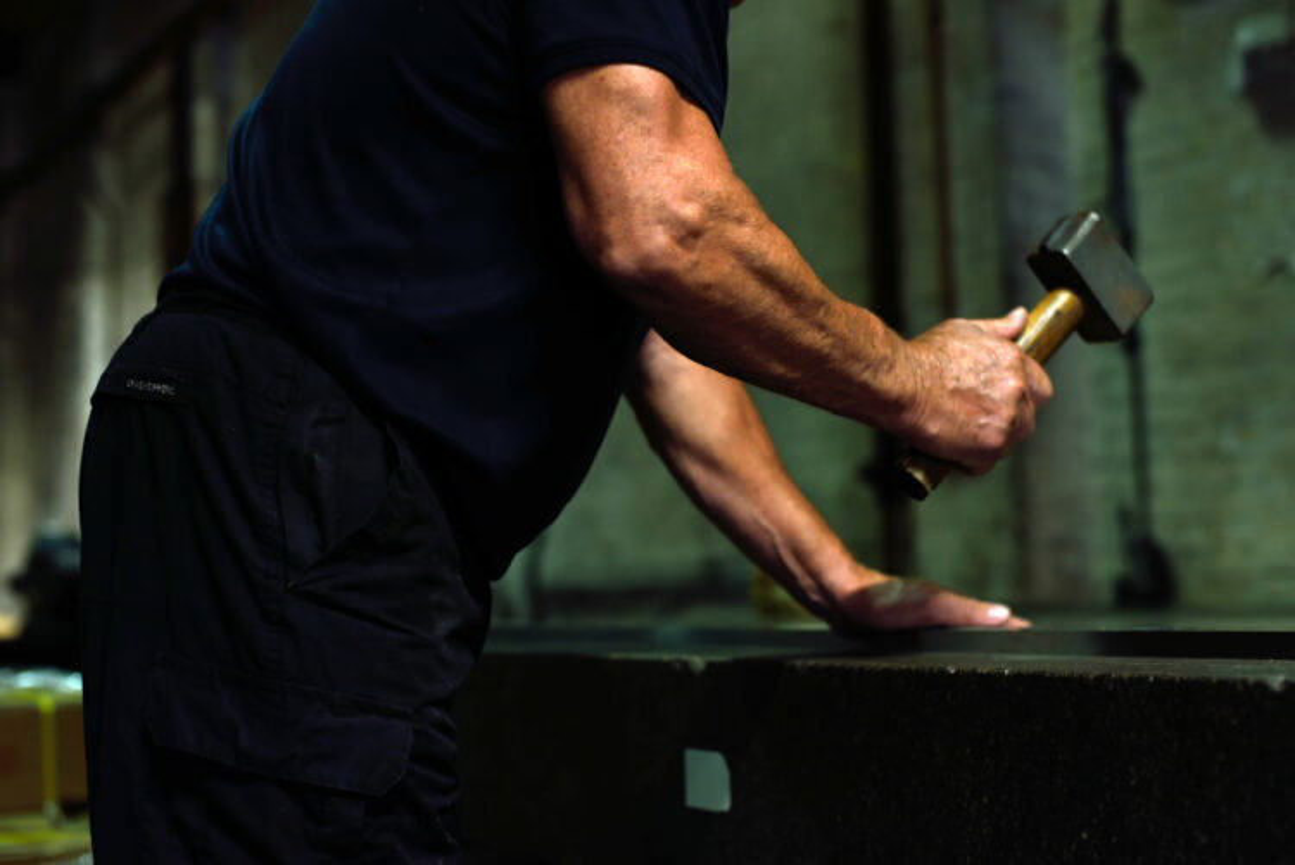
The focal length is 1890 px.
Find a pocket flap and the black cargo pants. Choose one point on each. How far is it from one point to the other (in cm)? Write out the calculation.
Pocket flap: at (277, 729), depth ≈ 141.3 cm
Black cargo pants: at (263, 612), depth ≈ 143.6 cm
Difference across the image ≈ 8.7 cm
Depth difference = 143.6 − 141.3 = 2.3 cm
Total distance = √(difference across the image² + depth difference²) = √(8.7² + 2.3²) = 9.0 cm
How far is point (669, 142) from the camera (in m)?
1.414
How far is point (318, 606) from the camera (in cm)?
144.7
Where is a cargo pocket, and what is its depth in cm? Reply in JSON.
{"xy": [266, 763], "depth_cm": 140.2}
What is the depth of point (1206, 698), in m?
1.300
